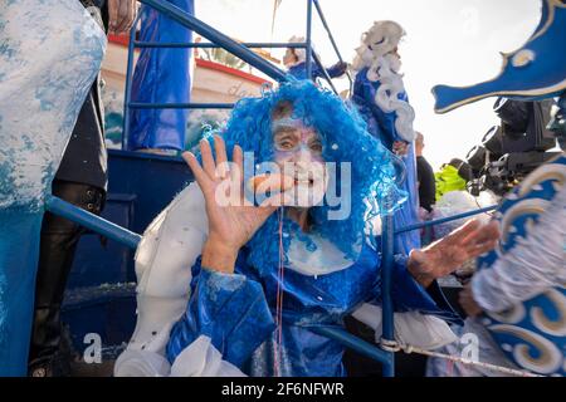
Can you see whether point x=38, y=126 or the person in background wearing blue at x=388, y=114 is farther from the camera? the person in background wearing blue at x=388, y=114
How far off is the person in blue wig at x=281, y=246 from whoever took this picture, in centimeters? 138.3 cm
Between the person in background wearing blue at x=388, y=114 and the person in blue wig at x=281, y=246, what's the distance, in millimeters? 1082 mm
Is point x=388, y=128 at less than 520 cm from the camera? yes
